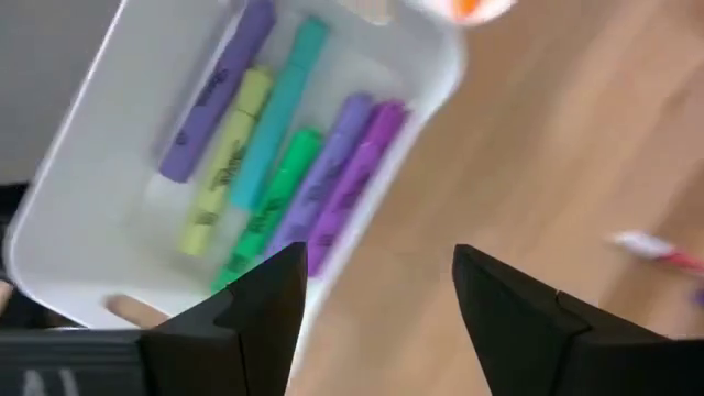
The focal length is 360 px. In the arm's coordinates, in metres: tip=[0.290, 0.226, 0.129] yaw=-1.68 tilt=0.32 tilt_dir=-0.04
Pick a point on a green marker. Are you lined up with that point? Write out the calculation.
Green marker: at (306, 142)
Where the gripper would land: (375, 225)
Offset right in the picture ≈ -0.041 m
Offset up in the picture ≈ 0.051 m
Picture right, in the arm's axes = (cos(yaw), sin(yaw)) = (cos(-1.68), sin(-1.68)) = (-0.109, -0.994)
Picture up, in the arm's axes = (-sin(yaw), cos(yaw)) = (0.994, -0.109)
Move = offset right * picture right + offset up * picture up = -0.041 * (-0.109, -0.994) + 0.051 * (0.994, -0.109) = (0.055, 0.035) m
Goal = tip + move = (0.290, 0.226) + (0.055, 0.035) = (0.345, 0.261) m
Distance to move = sqrt(0.055^2 + 0.035^2) = 0.065 m
Lined up (within 0.02 m)? 0.065 >= 0.02, so no
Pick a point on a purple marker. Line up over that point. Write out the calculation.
Purple marker: at (257, 21)
Where the gripper would land: (375, 225)
Offset right in the picture ≈ -0.066 m
Offset up in the picture ≈ 0.117 m
Picture right, in the arm's axes = (cos(yaw), sin(yaw)) = (cos(-1.68), sin(-1.68)) = (-0.109, -0.994)
Picture up, in the arm's axes = (-sin(yaw), cos(yaw)) = (0.994, -0.109)
Move = offset right * picture right + offset up * picture up = -0.066 * (-0.109, -0.994) + 0.117 * (0.994, -0.109) = (0.123, 0.053) m
Goal = tip + move = (0.290, 0.226) + (0.123, 0.053) = (0.413, 0.279) m
Distance to move = sqrt(0.123^2 + 0.053^2) = 0.134 m
Lined up to begin with (within 0.02 m)? 0.134 >= 0.02, so no
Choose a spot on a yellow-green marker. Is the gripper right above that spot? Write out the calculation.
Yellow-green marker: at (257, 81)
Where the gripper would land: (375, 225)
Offset right in the picture ≈ -0.067 m
Offset up in the picture ≈ 0.084 m
Picture right, in the arm's axes = (cos(yaw), sin(yaw)) = (cos(-1.68), sin(-1.68)) = (-0.109, -0.994)
Picture up, in the arm's axes = (-sin(yaw), cos(yaw)) = (0.994, -0.109)
Move = offset right * picture right + offset up * picture up = -0.067 * (-0.109, -0.994) + 0.084 * (0.994, -0.109) = (0.091, 0.057) m
Goal = tip + move = (0.290, 0.226) + (0.091, 0.057) = (0.381, 0.283) m
Distance to move = sqrt(0.091^2 + 0.057^2) = 0.107 m
Lined up (within 0.02 m)? 0.107 >= 0.02, so no
